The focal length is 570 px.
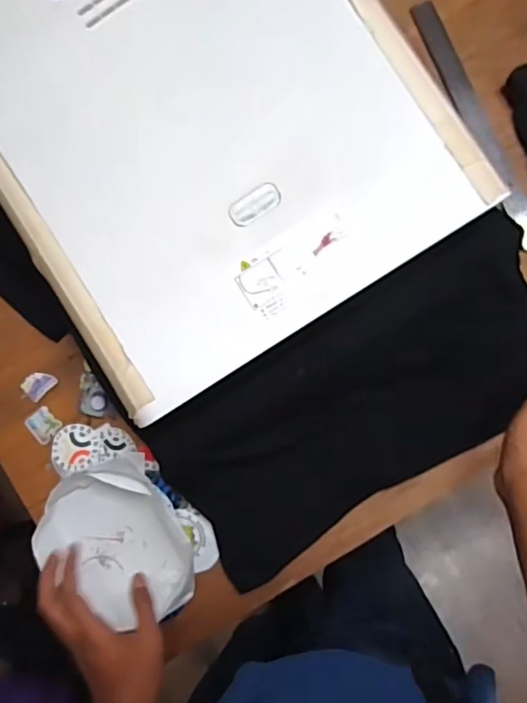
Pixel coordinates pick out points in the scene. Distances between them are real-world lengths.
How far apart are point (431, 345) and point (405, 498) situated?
0.596ft

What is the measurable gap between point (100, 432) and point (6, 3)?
17.96 inches

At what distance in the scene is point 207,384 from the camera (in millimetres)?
539

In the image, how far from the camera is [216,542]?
66.5cm

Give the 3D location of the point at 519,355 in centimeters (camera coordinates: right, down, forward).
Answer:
(28.7, 0.9, 68.9)

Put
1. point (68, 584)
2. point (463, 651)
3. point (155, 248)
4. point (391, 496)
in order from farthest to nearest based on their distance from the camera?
point (463, 651) > point (391, 496) > point (155, 248) > point (68, 584)

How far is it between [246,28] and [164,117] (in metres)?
0.109

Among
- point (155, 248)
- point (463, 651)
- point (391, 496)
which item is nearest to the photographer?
point (155, 248)

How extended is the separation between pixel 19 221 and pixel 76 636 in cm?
40.7

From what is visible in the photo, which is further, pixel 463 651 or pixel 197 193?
pixel 463 651

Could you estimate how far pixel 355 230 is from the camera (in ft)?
1.806

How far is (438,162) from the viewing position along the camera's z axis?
0.559 meters

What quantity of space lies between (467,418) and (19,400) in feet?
1.804

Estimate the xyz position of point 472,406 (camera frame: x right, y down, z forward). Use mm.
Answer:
(240, 68, 693)

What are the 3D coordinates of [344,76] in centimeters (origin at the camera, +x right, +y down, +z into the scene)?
(7.0, -24.5, 56.4)

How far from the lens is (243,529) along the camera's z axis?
0.658 meters

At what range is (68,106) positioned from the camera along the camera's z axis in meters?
0.574

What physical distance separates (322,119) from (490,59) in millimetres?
310

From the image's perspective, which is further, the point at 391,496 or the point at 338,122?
the point at 391,496

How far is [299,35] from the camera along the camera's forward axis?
0.571 metres

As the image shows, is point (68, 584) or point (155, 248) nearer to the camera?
point (68, 584)

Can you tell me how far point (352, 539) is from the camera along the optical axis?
667 millimetres

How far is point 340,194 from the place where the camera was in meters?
0.555
